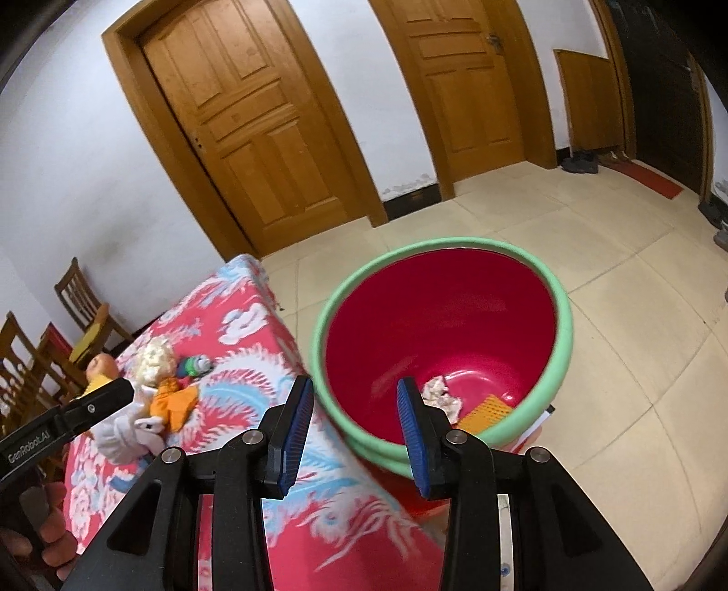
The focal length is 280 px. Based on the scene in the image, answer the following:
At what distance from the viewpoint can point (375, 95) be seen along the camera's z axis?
109.4 cm

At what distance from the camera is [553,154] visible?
1.355 meters

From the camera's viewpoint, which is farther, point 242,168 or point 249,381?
point 242,168

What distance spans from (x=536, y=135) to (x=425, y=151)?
91.5 centimetres

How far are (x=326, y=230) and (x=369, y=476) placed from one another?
69.24 inches

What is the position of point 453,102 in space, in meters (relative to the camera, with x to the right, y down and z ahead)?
(0.594, -1.295, 1.316)

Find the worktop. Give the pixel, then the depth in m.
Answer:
(255, 291), 0.359 m

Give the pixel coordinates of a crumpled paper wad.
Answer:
(439,395)

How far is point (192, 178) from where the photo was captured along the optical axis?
49.80 inches

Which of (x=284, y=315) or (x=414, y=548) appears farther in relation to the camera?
(x=284, y=315)

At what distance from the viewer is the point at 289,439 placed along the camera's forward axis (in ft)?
0.258

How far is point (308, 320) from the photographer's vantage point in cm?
120.7

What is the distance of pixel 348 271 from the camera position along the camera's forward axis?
4.449ft

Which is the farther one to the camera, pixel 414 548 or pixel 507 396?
pixel 507 396

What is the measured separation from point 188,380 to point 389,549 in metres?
0.275

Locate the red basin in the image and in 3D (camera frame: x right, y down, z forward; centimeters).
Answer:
(562, 328), at (14.9, 1.2, 16.6)

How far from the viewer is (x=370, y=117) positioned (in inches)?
46.17

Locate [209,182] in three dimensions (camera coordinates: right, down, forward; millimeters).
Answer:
(-916, -794, 1430)

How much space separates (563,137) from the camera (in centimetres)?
128.1

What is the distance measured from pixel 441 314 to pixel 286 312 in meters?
1.041
